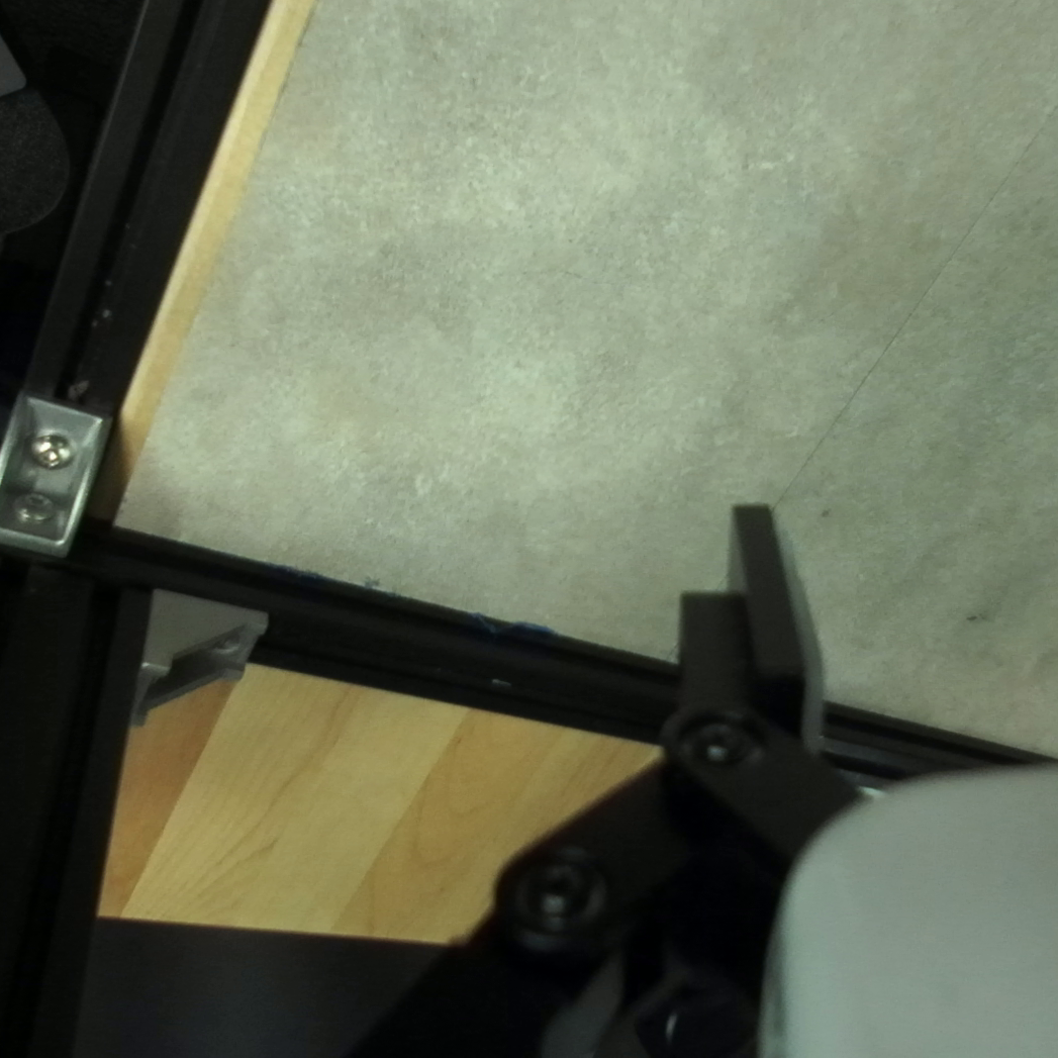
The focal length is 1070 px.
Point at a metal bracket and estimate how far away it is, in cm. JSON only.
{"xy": [55, 435], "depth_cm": 24.8}
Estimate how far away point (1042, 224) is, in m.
0.29
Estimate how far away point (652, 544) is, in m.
0.32
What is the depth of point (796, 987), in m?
0.07
